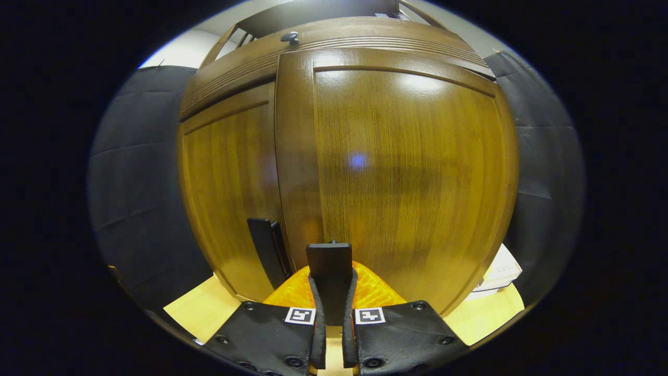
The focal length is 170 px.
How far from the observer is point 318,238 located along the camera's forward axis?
5.69 inches

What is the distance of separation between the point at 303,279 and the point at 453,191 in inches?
5.68

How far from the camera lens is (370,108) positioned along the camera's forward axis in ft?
0.365

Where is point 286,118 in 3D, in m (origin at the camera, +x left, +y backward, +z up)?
(0.039, -0.119, 0.067)

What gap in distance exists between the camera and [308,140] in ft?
0.405

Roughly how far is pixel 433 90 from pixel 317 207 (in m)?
0.154

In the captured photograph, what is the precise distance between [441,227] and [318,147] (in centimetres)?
13.6

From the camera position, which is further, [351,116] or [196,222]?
[196,222]

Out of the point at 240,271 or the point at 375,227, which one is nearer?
the point at 375,227

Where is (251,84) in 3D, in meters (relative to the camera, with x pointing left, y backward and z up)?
(0.082, -0.115, 0.119)

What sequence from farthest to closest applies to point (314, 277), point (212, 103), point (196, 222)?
point (196, 222) > point (212, 103) > point (314, 277)

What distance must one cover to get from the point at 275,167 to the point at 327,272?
0.104 metres

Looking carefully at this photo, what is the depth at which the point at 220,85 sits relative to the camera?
11.9cm

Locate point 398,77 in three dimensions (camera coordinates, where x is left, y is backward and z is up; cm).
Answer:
(-5.3, -9.9, 10.7)

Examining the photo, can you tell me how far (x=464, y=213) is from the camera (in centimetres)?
12.1

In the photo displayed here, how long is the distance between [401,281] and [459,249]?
0.250 ft

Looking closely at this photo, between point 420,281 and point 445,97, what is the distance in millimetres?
215

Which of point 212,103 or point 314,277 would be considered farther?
point 212,103

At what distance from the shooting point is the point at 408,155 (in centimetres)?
11.8

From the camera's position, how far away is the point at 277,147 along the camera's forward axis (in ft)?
0.413

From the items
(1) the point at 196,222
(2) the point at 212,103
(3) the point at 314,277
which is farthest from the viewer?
(1) the point at 196,222

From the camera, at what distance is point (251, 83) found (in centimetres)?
11.5

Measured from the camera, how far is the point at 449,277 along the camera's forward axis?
0.143 metres
